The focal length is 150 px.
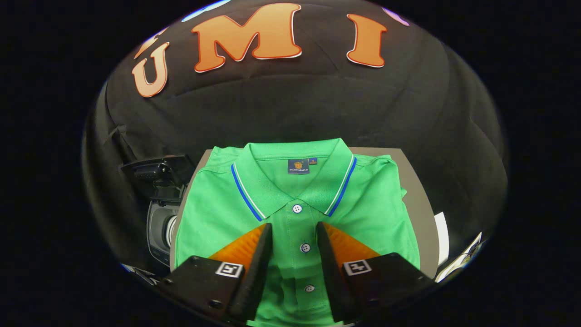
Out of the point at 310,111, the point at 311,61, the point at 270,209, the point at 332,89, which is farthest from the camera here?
the point at 310,111

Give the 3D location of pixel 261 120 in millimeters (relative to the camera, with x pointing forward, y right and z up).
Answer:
(580, -141, 221)

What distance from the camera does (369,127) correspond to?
2.066 ft

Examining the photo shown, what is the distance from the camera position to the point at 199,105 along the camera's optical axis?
1.522 feet

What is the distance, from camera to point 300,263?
116 mm

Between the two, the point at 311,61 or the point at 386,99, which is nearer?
the point at 311,61

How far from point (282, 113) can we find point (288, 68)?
22.0 centimetres

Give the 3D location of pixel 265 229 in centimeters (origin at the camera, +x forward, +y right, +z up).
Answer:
(13.0, -2.8, -7.2)

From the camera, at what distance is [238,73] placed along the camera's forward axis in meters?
0.392

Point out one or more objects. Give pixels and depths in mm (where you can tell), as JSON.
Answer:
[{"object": "grey table", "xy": [420, 204]}, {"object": "small washing machine", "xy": [159, 218]}, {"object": "folded green polo shirt", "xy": [218, 213], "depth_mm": 159}]

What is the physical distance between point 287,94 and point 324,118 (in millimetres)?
202

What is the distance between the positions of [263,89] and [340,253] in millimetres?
573

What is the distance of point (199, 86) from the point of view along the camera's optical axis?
0.391 meters

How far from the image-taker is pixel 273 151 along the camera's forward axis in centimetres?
23.2

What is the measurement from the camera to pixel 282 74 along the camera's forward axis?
422 mm

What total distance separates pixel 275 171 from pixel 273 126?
0.456 metres

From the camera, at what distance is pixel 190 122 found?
525 mm

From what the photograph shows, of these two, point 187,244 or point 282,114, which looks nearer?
point 187,244
